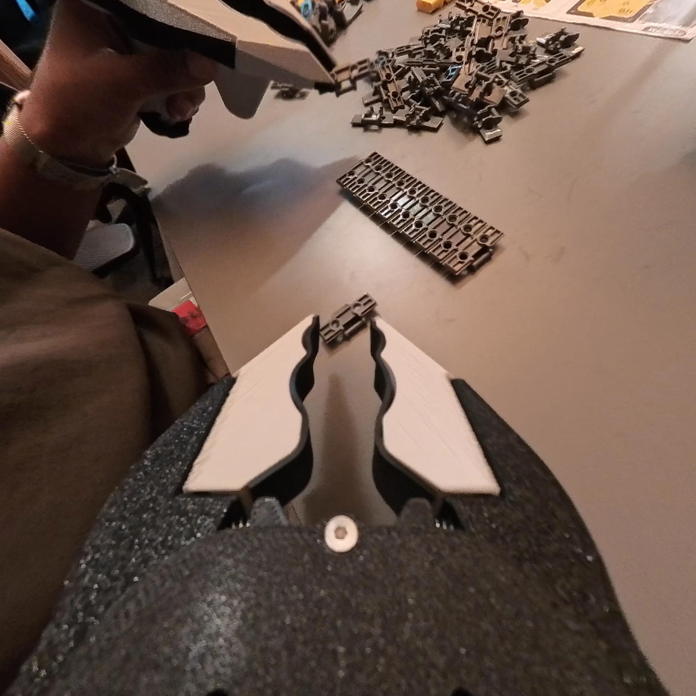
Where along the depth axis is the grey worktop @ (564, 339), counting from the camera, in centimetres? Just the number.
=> 14.7
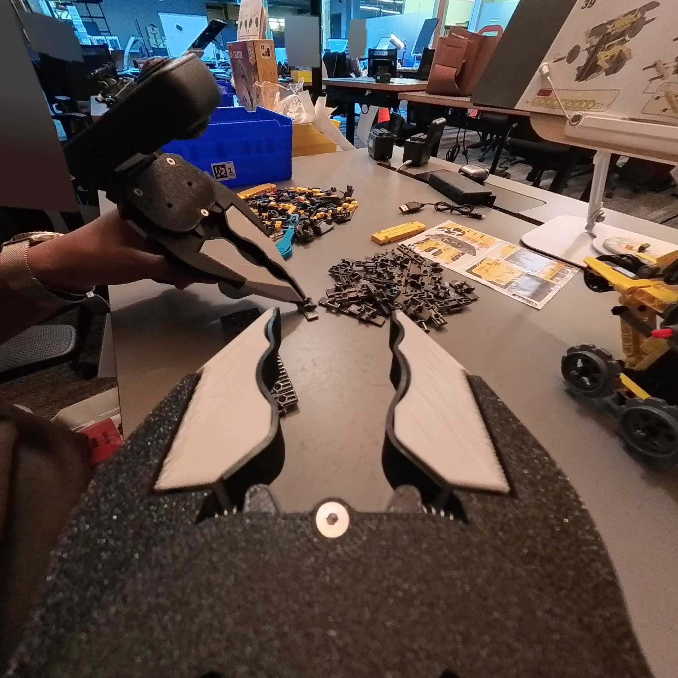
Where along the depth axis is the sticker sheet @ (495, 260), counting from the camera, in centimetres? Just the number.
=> 37.0
